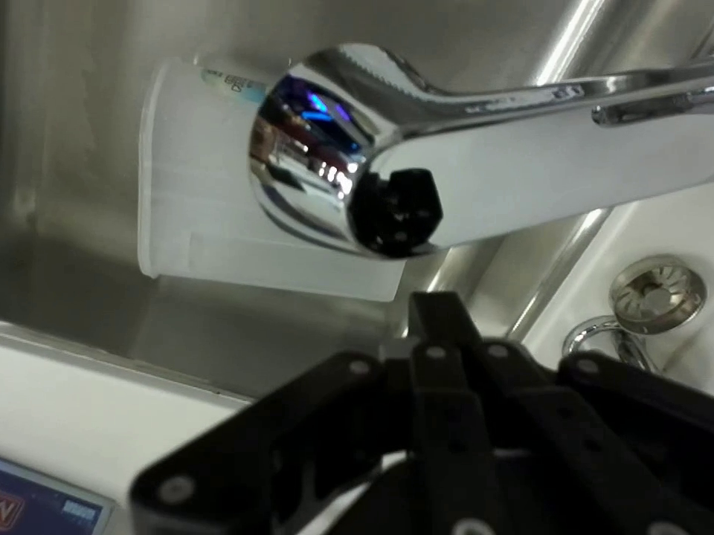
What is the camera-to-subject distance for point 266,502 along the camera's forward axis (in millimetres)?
86

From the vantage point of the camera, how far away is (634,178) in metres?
0.159

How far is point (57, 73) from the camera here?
41.4 centimetres

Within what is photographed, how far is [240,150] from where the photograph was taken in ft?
1.243

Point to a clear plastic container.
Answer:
(210, 186)

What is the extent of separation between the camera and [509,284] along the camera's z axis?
0.433 meters

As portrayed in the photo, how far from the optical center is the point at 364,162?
128 mm

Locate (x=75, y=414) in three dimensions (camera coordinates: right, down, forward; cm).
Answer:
(-23.0, 12.1, 43.6)

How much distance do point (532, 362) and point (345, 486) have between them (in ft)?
0.164

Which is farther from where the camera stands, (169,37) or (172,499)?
(169,37)

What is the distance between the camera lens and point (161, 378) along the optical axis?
0.439 m

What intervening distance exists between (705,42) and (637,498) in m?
0.343

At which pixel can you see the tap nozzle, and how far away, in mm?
(523, 142), 137 mm

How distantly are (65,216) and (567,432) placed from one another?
1.567 feet

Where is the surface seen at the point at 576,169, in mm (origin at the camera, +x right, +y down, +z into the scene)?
(58, -26, 148)

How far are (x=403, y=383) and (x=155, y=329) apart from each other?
1.302ft

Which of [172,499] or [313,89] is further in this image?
[313,89]

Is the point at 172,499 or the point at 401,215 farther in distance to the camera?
the point at 401,215

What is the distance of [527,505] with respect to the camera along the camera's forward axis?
0.085m
